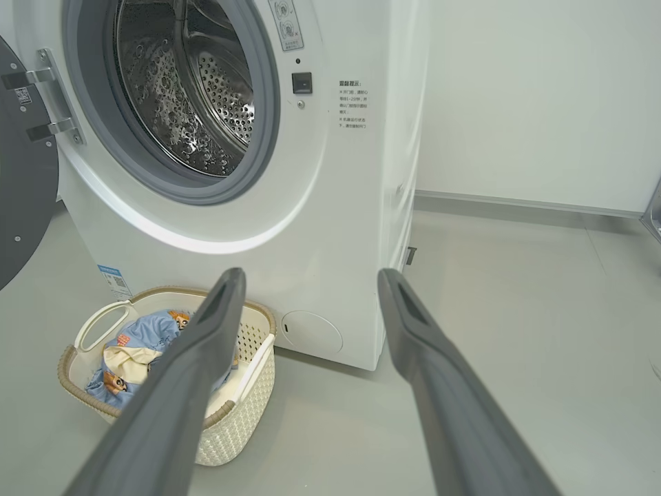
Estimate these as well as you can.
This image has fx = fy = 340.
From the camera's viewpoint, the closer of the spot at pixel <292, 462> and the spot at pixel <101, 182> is the spot at pixel <292, 462>.
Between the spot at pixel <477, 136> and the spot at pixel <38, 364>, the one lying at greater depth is the spot at pixel <477, 136>.
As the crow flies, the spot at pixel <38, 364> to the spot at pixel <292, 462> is 57.0 cm.
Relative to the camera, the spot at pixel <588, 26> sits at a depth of 74.3 cm.
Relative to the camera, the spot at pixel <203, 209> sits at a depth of 51.1 cm.
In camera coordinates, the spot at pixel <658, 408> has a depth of 51.8 cm.
